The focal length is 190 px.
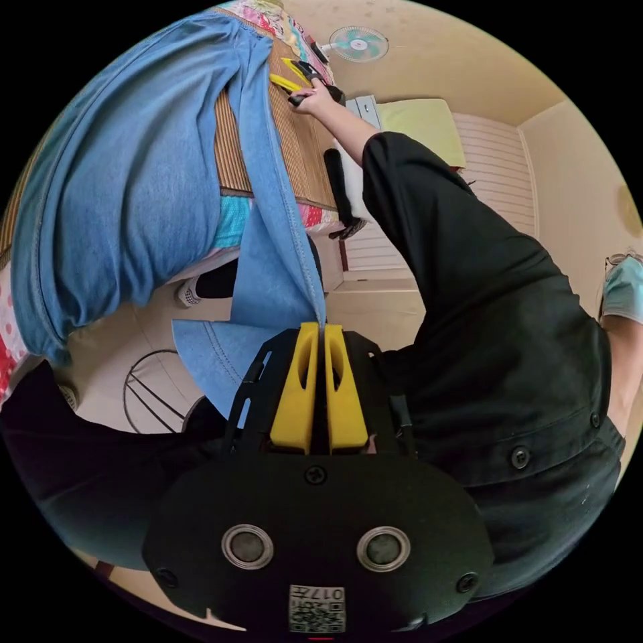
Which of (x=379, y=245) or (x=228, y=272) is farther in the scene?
(x=379, y=245)

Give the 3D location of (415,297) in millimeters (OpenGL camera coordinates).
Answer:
(1010, 345, -1930)

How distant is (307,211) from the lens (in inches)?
20.00

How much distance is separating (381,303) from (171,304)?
184.6 centimetres

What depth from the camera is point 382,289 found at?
2360 mm

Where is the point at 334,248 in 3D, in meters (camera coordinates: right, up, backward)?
(0.180, 1.398, -3.126)

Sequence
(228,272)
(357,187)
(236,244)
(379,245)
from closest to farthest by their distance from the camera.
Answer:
(236,244), (228,272), (357,187), (379,245)

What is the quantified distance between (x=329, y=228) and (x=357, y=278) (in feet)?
9.168

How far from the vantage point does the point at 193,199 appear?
0.559ft

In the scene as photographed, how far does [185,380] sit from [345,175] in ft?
4.330

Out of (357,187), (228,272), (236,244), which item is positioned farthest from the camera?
(357,187)

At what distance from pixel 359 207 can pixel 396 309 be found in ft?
3.875

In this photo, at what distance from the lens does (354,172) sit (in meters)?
0.718

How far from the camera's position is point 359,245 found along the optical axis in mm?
3136

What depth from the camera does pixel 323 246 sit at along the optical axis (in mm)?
2624

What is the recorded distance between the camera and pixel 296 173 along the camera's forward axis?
0.420 meters

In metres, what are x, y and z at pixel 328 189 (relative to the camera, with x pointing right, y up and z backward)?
(0.019, 0.603, -0.687)

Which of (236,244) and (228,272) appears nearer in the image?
(236,244)

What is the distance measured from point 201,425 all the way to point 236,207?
1.400 ft

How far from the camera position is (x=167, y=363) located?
75.0cm

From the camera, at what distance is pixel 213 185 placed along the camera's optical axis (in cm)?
19.0

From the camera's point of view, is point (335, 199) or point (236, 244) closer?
point (236, 244)

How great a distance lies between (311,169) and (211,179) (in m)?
0.494
